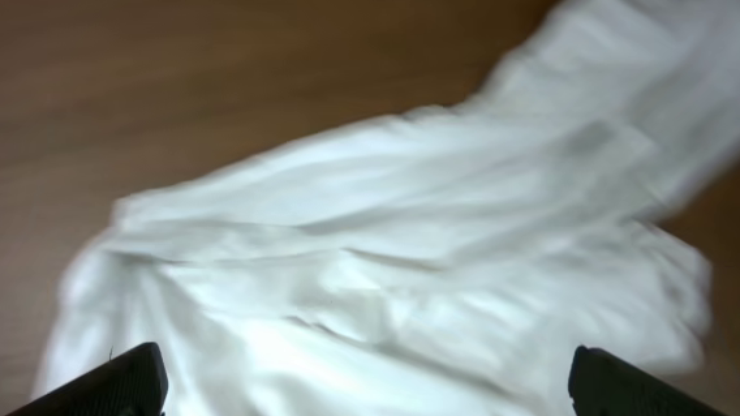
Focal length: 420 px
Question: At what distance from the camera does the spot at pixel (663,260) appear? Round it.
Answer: Estimated at 26 centimetres.

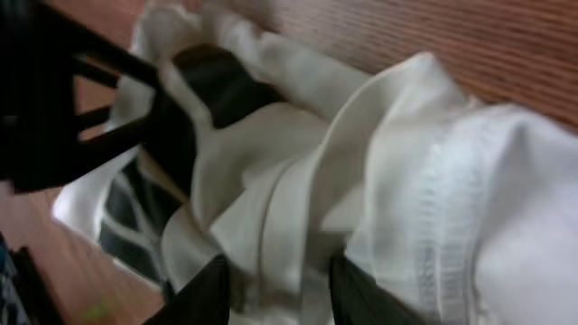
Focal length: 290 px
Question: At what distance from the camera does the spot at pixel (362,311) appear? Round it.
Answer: Estimated at 6 centimetres.

